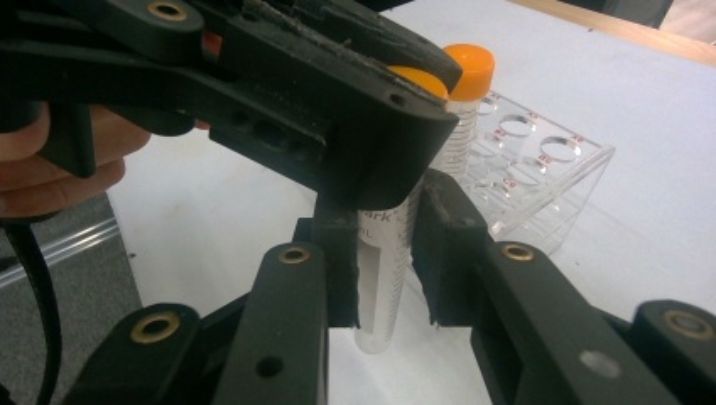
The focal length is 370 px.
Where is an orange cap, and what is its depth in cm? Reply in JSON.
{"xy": [473, 58], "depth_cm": 12.4}
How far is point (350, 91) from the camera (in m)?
0.066
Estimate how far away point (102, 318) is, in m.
0.913
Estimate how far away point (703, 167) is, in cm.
25.1
